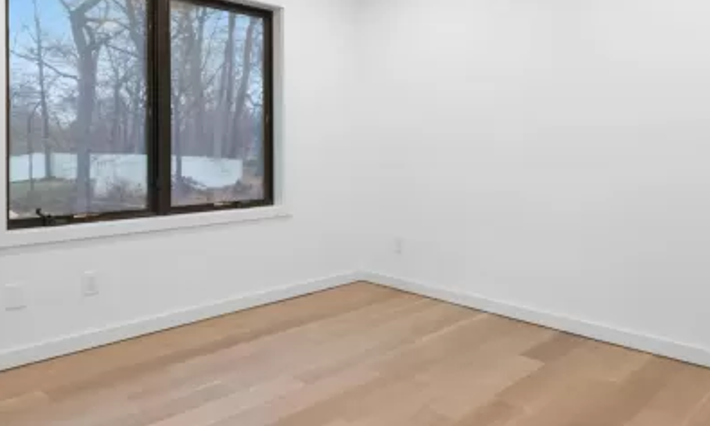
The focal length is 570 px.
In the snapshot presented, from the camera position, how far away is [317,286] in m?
4.52

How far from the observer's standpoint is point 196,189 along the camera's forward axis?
156 inches

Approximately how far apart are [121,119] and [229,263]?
1183mm

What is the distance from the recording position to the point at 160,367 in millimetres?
3029

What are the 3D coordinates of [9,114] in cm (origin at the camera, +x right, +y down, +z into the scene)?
(-186, -55, 306)

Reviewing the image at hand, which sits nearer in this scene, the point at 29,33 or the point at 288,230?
the point at 29,33

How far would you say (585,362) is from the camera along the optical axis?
3.08 metres

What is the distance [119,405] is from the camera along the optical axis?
2.61 m

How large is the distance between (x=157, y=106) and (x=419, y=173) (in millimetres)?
1955

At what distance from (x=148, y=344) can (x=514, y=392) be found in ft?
6.64

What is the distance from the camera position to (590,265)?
3.44m

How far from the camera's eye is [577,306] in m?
3.52

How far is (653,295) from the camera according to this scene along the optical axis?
3180 mm

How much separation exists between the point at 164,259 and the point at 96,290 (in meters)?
0.44

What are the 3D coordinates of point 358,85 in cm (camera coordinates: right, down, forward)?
(3, -109, 470)

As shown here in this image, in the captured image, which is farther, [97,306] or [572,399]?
[97,306]

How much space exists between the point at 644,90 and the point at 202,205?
2.88 m

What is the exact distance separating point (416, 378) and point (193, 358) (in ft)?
3.88

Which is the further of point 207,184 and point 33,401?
point 207,184

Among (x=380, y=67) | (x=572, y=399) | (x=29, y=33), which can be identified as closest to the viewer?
(x=572, y=399)

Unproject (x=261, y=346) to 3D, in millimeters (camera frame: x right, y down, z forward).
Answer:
(-523, 726, 3329)

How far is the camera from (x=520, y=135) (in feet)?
12.1

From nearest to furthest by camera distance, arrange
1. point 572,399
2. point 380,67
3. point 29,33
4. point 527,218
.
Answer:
point 572,399 < point 29,33 < point 527,218 < point 380,67
